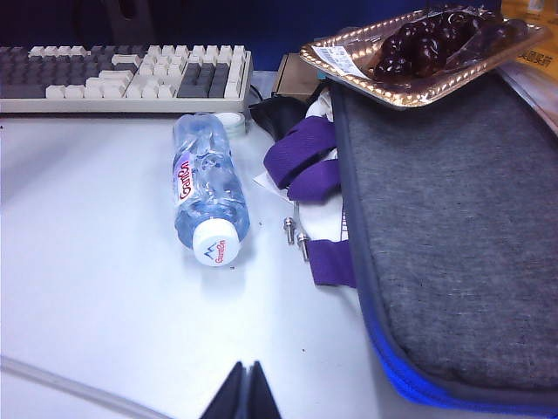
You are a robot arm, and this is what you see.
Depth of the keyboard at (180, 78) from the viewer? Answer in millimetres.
Estimated at 520 millimetres.
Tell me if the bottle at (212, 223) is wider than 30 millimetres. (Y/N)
Y.
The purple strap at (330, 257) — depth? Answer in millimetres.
280 millimetres.
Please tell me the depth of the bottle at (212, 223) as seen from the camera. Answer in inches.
Depth: 10.5 inches.
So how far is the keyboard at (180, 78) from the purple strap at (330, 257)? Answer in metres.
About 0.356 metres apart.
